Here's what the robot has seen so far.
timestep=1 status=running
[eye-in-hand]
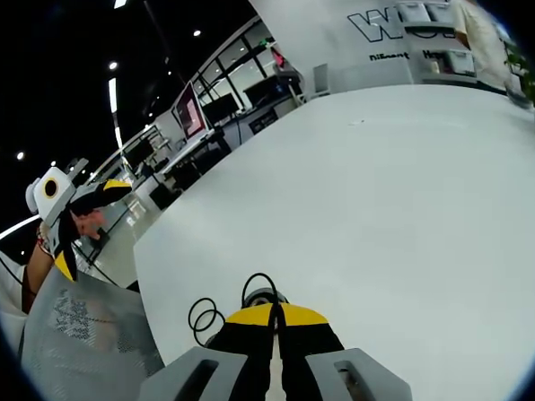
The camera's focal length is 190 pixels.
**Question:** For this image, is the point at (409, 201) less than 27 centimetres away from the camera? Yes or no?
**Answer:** yes

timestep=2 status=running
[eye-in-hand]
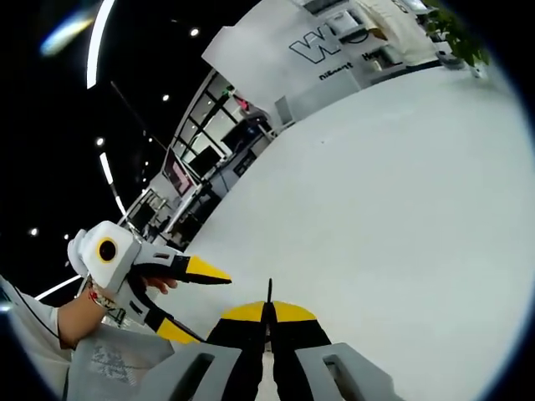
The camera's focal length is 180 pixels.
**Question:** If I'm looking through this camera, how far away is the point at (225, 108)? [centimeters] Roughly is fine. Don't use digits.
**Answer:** three hundred fifteen centimetres

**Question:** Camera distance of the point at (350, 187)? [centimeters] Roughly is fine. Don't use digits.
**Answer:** twenty-four centimetres

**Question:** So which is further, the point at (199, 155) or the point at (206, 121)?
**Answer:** the point at (206, 121)

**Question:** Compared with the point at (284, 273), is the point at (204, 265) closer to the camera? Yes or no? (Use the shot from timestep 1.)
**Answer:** no

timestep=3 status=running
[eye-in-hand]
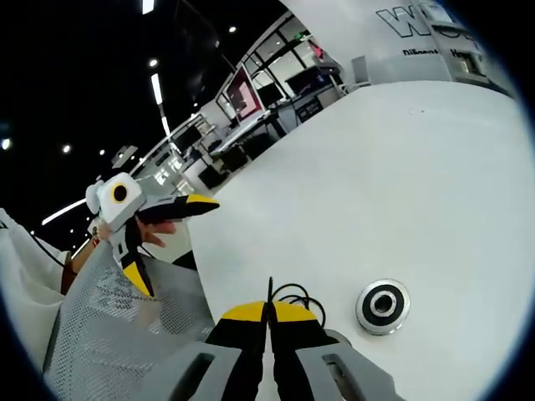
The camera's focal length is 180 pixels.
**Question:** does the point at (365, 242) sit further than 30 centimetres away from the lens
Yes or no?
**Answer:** no

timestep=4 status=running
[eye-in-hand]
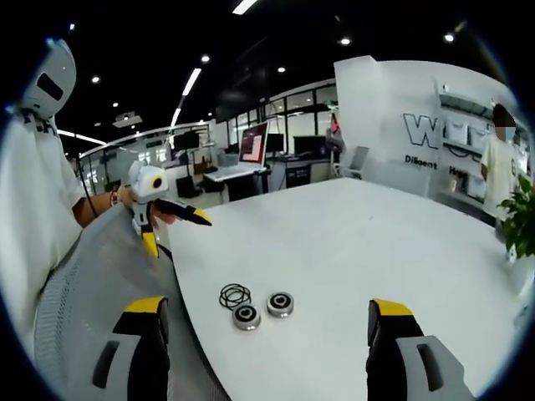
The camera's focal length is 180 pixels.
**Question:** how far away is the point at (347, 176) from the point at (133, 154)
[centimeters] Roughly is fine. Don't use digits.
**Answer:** five hundred sixty-five centimetres

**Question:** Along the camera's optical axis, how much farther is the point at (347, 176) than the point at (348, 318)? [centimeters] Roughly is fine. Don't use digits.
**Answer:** two hundred six centimetres

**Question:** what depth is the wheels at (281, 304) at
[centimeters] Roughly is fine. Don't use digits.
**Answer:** twenty-four centimetres

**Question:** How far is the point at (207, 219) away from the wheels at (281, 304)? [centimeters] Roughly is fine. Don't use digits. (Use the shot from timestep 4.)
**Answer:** twenty-four centimetres

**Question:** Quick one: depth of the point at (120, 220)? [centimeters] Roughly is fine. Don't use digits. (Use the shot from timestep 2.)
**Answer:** four hundred twenty-one centimetres

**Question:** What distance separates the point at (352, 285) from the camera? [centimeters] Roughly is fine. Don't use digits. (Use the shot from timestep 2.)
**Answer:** fourteen centimetres

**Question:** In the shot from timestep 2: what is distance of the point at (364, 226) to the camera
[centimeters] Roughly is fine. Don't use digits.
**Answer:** eighteen centimetres

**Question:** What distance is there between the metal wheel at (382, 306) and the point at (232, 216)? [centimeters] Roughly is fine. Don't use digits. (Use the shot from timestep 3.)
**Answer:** thirty-two centimetres

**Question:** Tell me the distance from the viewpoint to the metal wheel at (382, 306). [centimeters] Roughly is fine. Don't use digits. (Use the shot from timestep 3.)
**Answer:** nine centimetres

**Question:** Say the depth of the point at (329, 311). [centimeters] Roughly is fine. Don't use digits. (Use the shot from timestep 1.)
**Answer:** thirteen centimetres

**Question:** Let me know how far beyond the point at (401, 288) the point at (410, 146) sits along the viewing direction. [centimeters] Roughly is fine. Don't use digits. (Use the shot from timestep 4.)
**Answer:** one hundred thirty-nine centimetres

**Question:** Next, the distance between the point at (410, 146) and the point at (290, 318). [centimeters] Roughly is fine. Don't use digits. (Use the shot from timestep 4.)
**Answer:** two hundred fifty-three centimetres

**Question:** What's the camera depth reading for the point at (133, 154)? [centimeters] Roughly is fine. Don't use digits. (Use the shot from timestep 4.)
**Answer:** four hundred two centimetres

